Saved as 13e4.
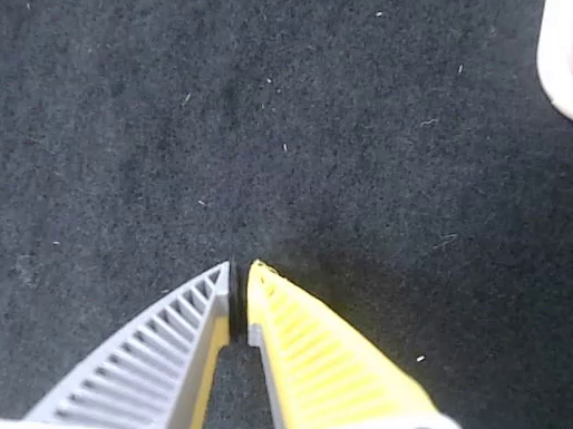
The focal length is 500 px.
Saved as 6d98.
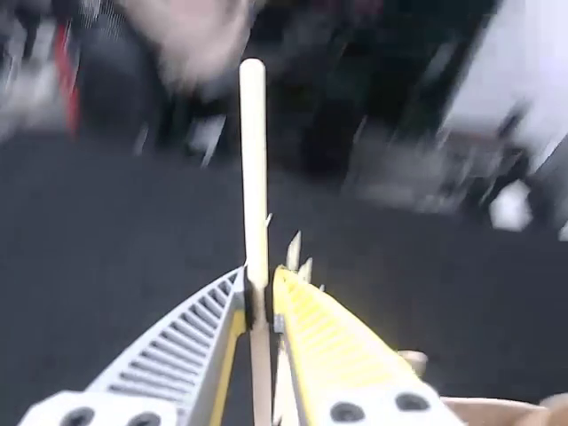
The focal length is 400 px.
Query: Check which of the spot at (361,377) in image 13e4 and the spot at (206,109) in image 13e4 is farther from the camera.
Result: The spot at (206,109) in image 13e4
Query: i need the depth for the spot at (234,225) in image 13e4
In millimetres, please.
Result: ~139 mm
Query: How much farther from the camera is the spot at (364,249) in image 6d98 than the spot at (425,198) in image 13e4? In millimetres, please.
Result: 338 mm
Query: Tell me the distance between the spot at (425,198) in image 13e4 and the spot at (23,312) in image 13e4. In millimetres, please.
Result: ~116 mm
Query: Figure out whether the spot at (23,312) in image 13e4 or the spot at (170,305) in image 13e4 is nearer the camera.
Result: The spot at (170,305) in image 13e4
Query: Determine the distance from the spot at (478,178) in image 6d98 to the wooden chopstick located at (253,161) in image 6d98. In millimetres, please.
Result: ~1771 mm
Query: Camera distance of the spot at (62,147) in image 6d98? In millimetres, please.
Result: ~548 mm
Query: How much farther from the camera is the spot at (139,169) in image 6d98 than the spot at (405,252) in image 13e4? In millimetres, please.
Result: 399 mm
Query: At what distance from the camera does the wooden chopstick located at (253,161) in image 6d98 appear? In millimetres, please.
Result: ~119 mm
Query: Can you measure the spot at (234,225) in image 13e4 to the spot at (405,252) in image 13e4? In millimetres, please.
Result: ~46 mm
